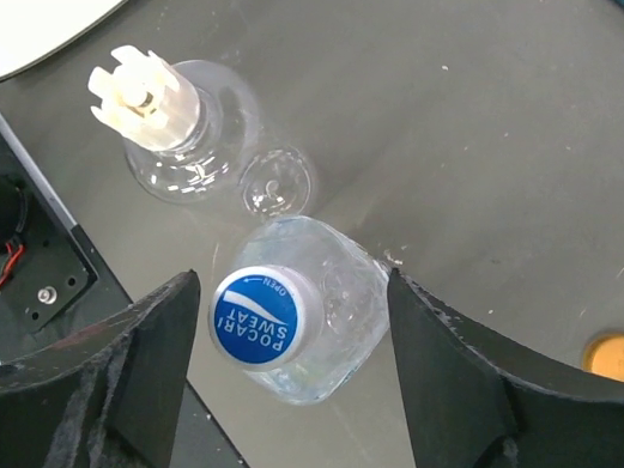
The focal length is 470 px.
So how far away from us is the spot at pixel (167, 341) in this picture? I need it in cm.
11.2

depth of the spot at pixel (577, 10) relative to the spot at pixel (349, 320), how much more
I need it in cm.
15.2

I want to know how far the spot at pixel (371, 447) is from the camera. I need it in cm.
31.0

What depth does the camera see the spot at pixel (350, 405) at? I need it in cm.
31.5

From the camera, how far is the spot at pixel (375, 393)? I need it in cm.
31.3

